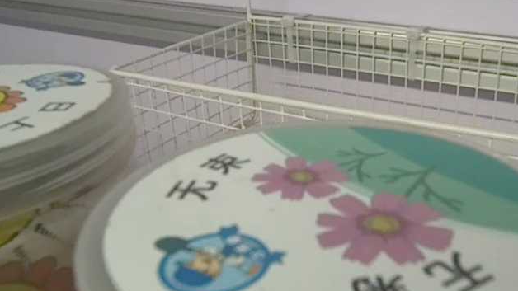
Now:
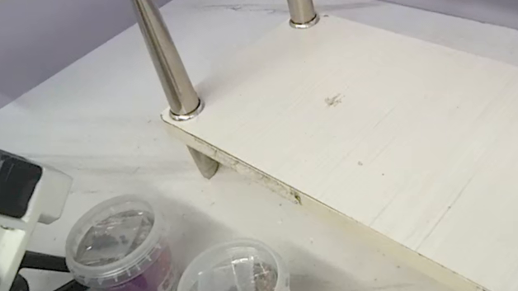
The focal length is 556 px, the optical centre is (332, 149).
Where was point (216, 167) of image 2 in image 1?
out of view
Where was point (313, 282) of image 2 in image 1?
out of view
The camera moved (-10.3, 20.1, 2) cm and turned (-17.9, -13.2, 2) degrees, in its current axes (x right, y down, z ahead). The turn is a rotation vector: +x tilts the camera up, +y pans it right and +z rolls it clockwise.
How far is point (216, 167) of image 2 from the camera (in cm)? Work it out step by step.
Same point in image 1: out of view, so can't triangulate
Depth ~ 51.8 cm
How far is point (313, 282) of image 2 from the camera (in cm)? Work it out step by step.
Same point in image 1: out of view, so can't triangulate
Depth ~ 41.0 cm
